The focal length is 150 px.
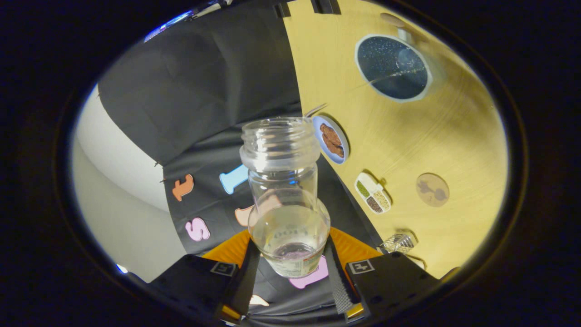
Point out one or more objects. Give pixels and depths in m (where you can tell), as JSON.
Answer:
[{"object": "small divided dish", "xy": [373, 192], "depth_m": 0.412}, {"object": "round coaster", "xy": [432, 189]}, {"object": "dark round plate", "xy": [392, 68]}]

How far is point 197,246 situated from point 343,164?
3.969 feet

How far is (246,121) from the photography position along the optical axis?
1145 mm

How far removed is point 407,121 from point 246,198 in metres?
0.888

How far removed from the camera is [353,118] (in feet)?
1.191

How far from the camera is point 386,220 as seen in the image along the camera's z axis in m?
0.418

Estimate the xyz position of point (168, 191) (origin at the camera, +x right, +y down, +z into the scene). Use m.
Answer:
(-1.296, 0.261, 1.092)

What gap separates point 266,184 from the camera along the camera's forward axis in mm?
85

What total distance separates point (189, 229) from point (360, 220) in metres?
1.229

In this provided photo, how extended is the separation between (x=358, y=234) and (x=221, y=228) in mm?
840

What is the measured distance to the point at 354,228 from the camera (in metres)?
0.684

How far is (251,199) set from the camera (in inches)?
33.59

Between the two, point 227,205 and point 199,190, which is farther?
point 199,190

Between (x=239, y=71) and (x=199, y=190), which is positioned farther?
(x=199, y=190)

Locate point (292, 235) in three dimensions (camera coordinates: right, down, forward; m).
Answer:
(-0.002, 0.055, 0.098)

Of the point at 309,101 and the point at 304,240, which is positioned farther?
the point at 309,101

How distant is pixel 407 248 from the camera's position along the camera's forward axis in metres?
0.303

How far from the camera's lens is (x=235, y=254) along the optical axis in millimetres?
88
